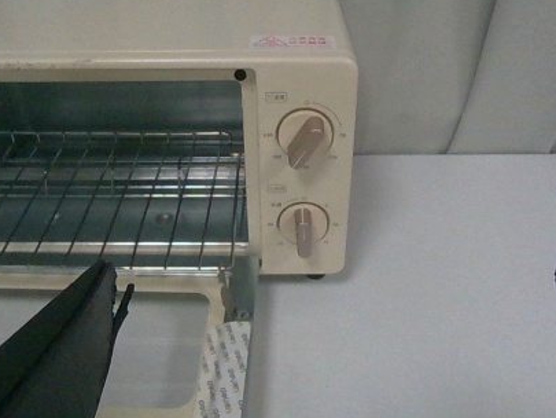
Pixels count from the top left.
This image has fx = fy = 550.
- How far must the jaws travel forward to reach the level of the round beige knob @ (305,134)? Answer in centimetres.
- 22.6 centimetres
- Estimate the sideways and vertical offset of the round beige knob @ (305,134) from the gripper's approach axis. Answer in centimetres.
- 1.3 centimetres right and 9.9 centimetres down
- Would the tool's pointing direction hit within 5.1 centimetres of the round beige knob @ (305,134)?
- no
